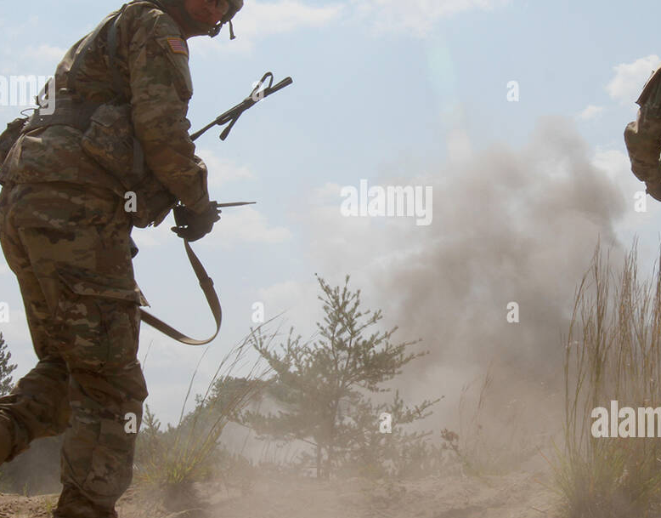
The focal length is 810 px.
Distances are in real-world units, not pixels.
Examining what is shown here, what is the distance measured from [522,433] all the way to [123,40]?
145 inches

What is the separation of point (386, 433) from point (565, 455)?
4.32m

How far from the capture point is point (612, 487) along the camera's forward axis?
326 cm

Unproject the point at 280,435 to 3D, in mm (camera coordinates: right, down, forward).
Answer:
(-471, 1702, 7851)

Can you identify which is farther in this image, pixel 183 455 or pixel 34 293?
pixel 183 455

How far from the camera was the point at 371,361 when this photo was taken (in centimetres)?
776

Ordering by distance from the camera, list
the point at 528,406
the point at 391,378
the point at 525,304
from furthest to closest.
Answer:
the point at 525,304 → the point at 391,378 → the point at 528,406

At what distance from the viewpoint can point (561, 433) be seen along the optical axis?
165 inches

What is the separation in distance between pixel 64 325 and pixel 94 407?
0.33 m

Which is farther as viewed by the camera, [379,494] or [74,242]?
[379,494]

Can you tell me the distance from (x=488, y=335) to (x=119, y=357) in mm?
12501

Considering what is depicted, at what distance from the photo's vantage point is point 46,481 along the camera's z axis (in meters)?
11.1

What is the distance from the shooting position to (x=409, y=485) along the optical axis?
455cm

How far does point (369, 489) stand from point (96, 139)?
2378 millimetres

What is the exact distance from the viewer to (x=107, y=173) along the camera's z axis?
3229 mm

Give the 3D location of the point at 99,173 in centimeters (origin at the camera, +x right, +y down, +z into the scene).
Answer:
(-90, -34, 321)

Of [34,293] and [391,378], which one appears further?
[391,378]

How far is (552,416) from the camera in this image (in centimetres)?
503

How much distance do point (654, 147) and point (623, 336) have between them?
48.3 inches

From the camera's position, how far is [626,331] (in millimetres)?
3506

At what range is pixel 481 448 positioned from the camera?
5.23 m

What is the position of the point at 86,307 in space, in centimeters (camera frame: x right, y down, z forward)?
(-92, 18, 311)

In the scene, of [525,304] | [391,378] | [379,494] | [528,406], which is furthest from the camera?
[525,304]
